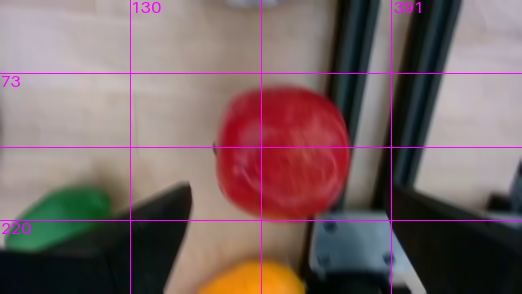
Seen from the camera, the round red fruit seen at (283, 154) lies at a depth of 0.122 metres.
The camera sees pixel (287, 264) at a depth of 0.229 metres.
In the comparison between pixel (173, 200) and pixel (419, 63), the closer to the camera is pixel (173, 200).
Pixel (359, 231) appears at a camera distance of 0.199 metres.
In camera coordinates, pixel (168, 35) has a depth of 0.169 metres.
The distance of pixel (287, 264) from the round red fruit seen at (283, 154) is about 0.145 metres.
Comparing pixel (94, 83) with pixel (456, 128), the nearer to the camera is pixel (94, 83).
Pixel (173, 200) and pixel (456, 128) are 0.222 metres apart.
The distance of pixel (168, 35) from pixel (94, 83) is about 0.058 metres.
